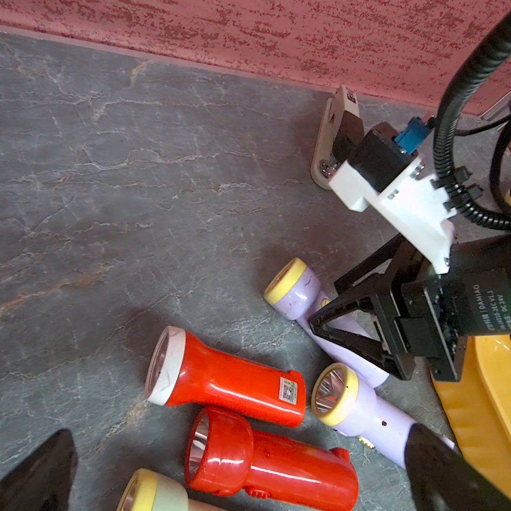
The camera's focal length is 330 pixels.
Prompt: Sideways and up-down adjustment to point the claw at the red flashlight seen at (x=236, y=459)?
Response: 0.1 in left; 4.3 in down

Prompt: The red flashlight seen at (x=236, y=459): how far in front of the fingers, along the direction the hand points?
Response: 2.7 in

